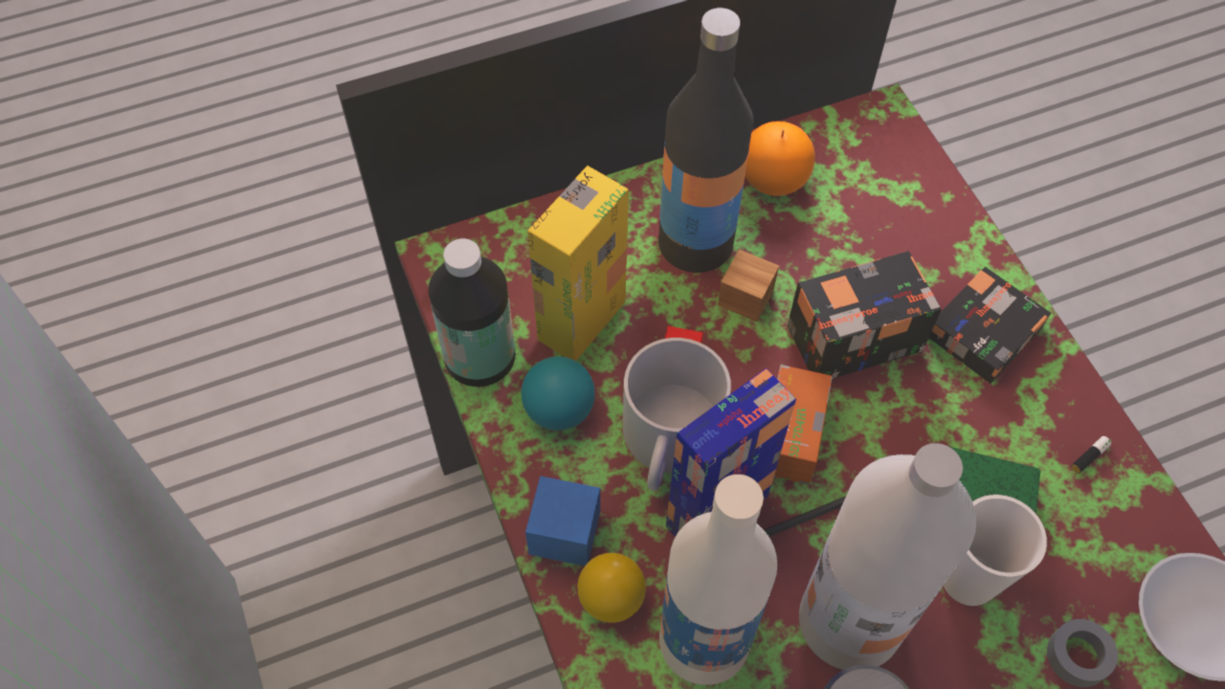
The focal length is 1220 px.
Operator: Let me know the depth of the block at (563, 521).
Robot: 101.6 cm
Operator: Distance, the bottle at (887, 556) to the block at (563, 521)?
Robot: 30.8 cm
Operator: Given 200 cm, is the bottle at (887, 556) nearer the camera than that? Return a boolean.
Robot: true
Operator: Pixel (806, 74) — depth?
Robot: 134.6 cm
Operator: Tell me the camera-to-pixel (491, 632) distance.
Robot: 170.3 cm
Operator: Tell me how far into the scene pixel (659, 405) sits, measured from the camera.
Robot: 112.6 cm
